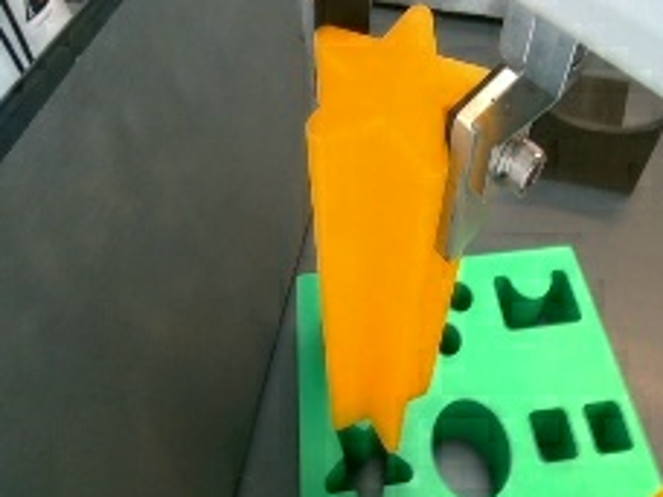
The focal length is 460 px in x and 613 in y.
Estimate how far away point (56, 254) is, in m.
0.271
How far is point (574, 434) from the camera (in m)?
0.304
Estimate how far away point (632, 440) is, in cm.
30.2
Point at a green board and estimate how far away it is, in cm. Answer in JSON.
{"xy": [527, 382], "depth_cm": 32.2}
